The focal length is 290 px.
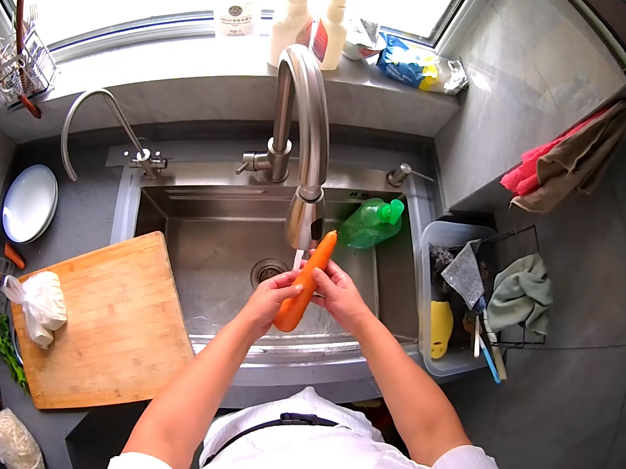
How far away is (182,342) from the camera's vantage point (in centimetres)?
49.1

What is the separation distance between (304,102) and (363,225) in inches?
17.68

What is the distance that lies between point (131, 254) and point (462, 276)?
2.224 feet

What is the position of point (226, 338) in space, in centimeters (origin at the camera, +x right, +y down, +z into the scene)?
(-12.2, 14.8, 38.4)

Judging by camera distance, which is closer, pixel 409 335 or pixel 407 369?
pixel 407 369

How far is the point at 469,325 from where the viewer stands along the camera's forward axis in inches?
22.04

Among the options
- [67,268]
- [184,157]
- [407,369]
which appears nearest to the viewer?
[407,369]

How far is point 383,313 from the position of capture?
798 mm

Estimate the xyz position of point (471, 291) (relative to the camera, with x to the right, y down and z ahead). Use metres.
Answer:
(0.326, 0.115, 0.524)

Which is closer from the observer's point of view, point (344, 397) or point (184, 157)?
point (344, 397)

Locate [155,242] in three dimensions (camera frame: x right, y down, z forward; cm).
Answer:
(-31.6, 1.6, 52.6)

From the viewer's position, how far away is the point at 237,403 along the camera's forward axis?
0.495 metres

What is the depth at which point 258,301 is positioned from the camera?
1.428ft

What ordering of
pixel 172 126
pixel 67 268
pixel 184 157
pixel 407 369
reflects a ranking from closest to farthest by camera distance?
pixel 407 369 → pixel 67 268 → pixel 172 126 → pixel 184 157

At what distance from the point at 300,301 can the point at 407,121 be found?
48.3 centimetres

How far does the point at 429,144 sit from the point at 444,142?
5.5cm

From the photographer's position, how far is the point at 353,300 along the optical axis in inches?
18.07

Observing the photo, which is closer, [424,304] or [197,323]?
[424,304]

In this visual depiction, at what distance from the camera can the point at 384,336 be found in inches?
16.64

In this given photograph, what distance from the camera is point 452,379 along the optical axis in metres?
0.561

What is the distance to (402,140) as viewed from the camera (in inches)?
27.39

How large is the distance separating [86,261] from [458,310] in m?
0.842

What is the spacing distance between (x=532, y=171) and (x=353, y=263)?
0.782 metres
